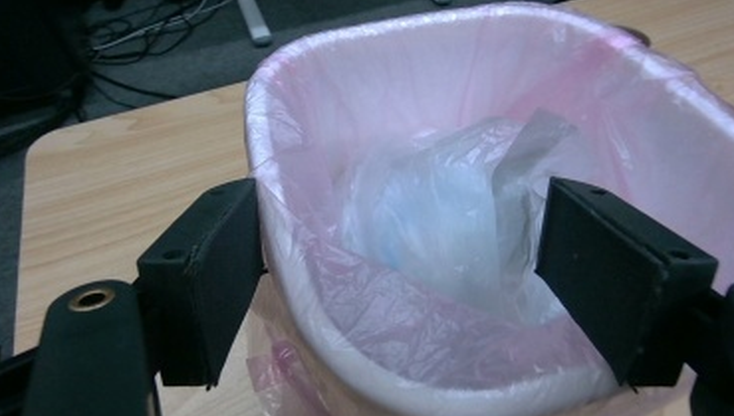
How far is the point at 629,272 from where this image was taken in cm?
7.6

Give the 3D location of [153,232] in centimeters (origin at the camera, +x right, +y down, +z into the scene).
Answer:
(-13.9, 1.6, 27.9)

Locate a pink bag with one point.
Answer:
[643,131]

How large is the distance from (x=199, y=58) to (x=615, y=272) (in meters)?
1.68

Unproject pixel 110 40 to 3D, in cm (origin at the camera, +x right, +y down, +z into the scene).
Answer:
(-96.7, -63.2, 159.0)

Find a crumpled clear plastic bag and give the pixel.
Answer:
(443, 224)

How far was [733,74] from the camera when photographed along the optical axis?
0.40m

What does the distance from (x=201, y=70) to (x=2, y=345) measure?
986mm

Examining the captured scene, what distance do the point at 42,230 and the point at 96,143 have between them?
0.272 ft

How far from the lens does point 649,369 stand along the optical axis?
2.95 inches

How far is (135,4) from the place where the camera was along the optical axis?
1.75 metres

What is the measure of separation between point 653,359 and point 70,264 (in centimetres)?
29.9

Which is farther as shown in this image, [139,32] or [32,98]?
[139,32]

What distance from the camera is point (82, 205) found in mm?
292

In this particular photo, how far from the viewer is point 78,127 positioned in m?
0.34

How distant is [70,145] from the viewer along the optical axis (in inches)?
12.92

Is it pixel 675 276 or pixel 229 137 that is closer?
pixel 675 276

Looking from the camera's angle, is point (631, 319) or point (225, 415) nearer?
point (631, 319)

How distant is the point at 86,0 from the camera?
5.557ft
